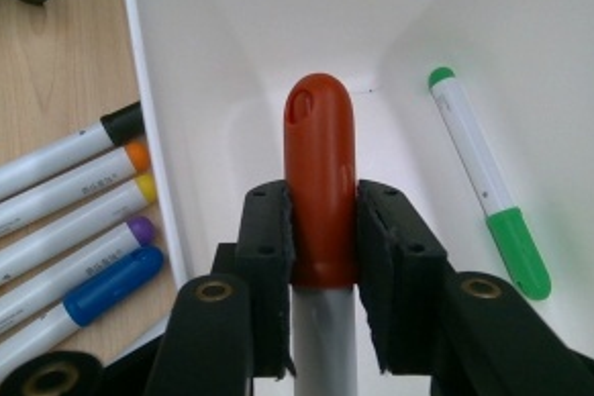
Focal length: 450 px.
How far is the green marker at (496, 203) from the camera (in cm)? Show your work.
True size ≈ 13.2 cm
Edge pixels: (436, 68), (540, 299)
Size in pixels = √((540 − 436)² + (299 − 68)²) = 253 px
Depth = focal length × true size / size in pixels = 450 × 13.2 / 253 = 23.5 cm
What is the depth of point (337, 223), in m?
0.097
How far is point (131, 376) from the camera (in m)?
0.062
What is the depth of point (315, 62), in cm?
24.0
